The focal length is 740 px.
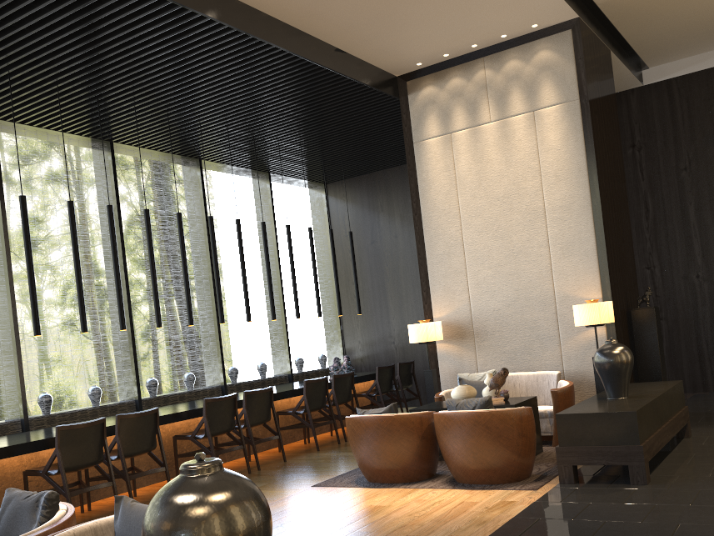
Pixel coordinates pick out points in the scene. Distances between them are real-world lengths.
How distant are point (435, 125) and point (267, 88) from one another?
1.91 m

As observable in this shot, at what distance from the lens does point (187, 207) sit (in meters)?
10.2

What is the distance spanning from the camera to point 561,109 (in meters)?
7.68

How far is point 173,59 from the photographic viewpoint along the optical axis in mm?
6923

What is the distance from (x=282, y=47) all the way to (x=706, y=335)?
6.60m

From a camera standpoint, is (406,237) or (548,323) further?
(406,237)

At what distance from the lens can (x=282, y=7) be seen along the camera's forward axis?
6.66 m

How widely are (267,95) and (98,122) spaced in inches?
76.3

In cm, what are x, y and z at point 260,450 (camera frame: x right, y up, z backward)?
(-116, -219, -874)

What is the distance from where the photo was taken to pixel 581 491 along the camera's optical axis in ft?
16.4

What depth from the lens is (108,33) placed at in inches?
249

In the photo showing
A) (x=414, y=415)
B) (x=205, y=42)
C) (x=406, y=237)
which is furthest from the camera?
(x=406, y=237)

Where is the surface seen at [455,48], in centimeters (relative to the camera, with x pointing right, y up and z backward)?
(105, 233, -808)

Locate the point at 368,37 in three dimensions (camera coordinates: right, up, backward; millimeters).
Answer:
(117, 2272, -7511)

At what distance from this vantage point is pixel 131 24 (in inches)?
243

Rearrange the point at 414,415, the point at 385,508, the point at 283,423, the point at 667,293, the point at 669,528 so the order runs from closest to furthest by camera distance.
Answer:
the point at 669,528 < the point at 385,508 < the point at 414,415 < the point at 283,423 < the point at 667,293

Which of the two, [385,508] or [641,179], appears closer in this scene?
[385,508]

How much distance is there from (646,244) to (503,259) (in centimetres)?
314

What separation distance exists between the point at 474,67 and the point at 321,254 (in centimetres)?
544

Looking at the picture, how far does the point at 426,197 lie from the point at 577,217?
1.76 m

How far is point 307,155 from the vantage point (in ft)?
35.5

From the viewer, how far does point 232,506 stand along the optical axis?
1.65 meters

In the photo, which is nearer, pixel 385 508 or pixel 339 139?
pixel 385 508
